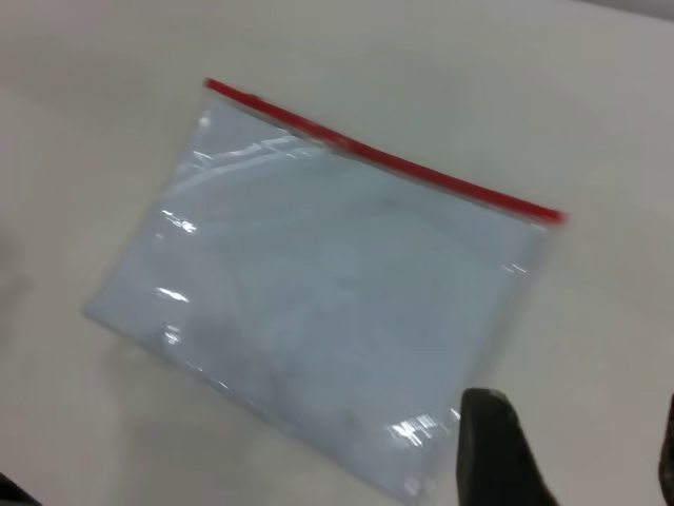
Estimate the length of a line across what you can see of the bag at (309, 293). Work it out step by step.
Real size: about 23.0 cm
Edge pixels: (252, 410), (380, 151)
Size in pixels = sqrt((380 - 252)^2 + (410 - 151)^2) = 289 px
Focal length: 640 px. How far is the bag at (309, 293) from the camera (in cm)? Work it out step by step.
Distance = focal length * real size / size in pixels = 640 * 23.0 / 289 = 50.9 cm
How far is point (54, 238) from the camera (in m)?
0.56
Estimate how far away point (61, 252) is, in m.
0.56
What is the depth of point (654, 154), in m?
0.48
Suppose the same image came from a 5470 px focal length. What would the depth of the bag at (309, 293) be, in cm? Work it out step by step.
Distance = focal length * real size / size in pixels = 5470 * 23.0 / 289 = 435.3 cm
